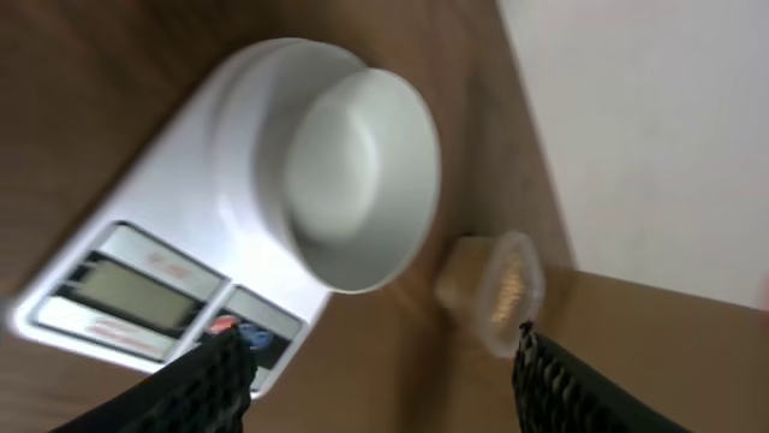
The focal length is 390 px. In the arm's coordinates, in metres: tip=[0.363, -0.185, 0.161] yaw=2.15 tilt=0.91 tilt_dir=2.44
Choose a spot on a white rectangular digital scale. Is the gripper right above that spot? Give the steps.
White rectangular digital scale: pixel (164, 272)
Where the gripper would land: (144, 241)
Offset right in the picture ≈ 0.007 m
Offset up in the picture ≈ -0.018 m
Picture right, in the arm's axes = (cos(yaw), sin(yaw)) = (cos(2.15), sin(2.15)) = (-0.547, 0.837)
Picture up, in the arm's axes = (-sin(yaw), cos(yaw)) = (-0.837, -0.547)
Move = offset right * picture right + offset up * picture up = 0.007 * (-0.547, 0.837) + (-0.018) * (-0.837, -0.547) = (0.011, 0.016) m
New position = tip + move = (0.363, -0.185) + (0.011, 0.016) = (0.374, -0.169) m
Distance to move = sqrt(0.011^2 + 0.016^2) = 0.019 m
Lined up (within 0.02 m)? 0.019 < 0.02, so yes
